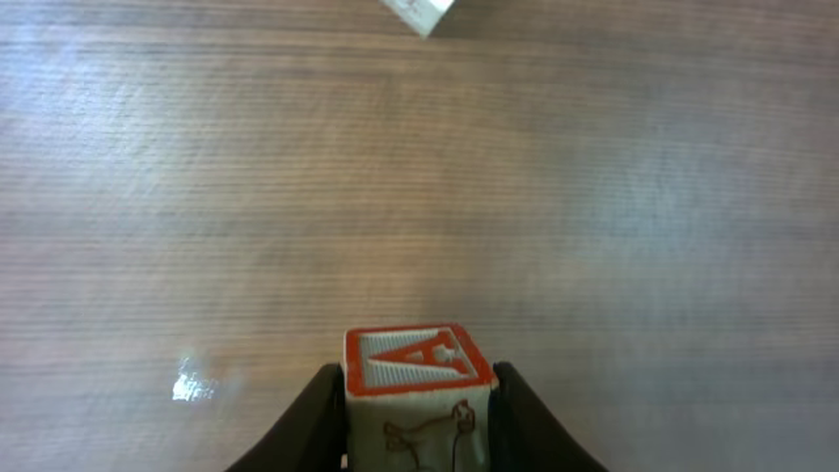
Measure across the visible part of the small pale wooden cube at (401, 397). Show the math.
True span ≈ 2.6 cm
Endpoints: (346, 397), (488, 397)
Apparent span = 488 - 346 = 142 px
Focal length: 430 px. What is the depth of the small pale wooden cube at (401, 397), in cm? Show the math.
Distance = focal length × true span / apparent span = 430 × 2.6 / 142 = 7.9 cm
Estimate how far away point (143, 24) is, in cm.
11.8
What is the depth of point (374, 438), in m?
0.078
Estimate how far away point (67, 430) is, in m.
0.143
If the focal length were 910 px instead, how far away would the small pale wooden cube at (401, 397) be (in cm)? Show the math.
Distance = focal length × true span / apparent span = 910 × 2.6 / 142 = 16.7 cm
